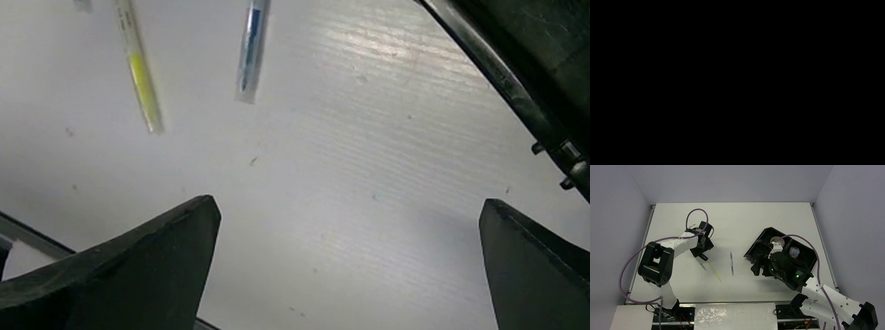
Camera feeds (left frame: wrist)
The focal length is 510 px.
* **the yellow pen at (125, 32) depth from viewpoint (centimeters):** 33.4
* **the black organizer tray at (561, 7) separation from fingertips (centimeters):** 14.3
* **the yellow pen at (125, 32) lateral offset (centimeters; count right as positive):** -15.5
